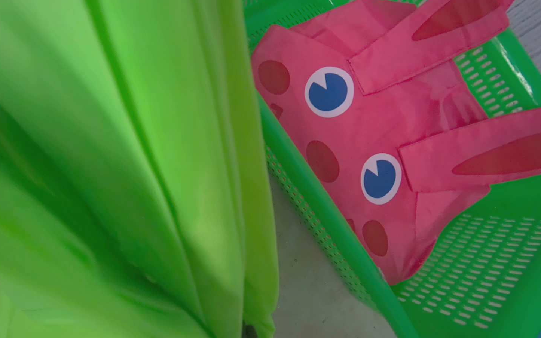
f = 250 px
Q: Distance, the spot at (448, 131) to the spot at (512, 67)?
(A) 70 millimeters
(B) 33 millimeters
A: A
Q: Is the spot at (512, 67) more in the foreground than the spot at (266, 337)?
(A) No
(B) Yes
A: A
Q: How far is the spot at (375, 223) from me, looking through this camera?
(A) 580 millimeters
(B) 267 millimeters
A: B
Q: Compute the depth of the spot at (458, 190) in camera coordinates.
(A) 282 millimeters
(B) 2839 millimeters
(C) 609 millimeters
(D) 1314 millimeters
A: A
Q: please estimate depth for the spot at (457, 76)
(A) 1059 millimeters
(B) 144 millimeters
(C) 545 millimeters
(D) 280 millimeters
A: D
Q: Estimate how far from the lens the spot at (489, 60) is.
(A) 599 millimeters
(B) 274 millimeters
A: B
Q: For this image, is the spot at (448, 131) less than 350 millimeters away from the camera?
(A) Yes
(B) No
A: A
